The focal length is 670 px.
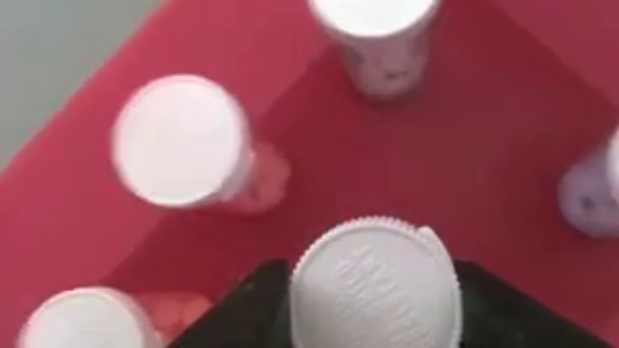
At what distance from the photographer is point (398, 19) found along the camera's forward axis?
128 millimetres

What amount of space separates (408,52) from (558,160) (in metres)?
0.06

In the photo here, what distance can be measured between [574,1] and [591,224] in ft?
0.18

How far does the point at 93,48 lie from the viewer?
8.05 inches

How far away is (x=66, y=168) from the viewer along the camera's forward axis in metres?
0.14

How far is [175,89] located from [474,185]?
89mm

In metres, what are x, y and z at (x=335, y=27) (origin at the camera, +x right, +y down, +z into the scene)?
(0.005, -0.029, 0.129)

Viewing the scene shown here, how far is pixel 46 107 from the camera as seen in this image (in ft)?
0.67

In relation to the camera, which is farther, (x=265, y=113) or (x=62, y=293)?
(x=265, y=113)

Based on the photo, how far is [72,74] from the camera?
20.4 cm

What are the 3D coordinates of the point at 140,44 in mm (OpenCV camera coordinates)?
(-34, -26, 134)

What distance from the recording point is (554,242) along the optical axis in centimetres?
17.7

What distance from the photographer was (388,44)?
0.432 feet

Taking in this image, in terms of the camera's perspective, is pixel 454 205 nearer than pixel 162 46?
No

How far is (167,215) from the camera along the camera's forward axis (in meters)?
0.19

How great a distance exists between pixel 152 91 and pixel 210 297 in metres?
0.08

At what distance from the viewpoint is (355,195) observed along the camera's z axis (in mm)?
187

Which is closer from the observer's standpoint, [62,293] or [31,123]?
[62,293]

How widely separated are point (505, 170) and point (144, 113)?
10.0 cm

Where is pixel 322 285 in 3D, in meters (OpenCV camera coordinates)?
(0.002, 0.016, 0.098)

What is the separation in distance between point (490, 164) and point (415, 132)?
0.89 inches
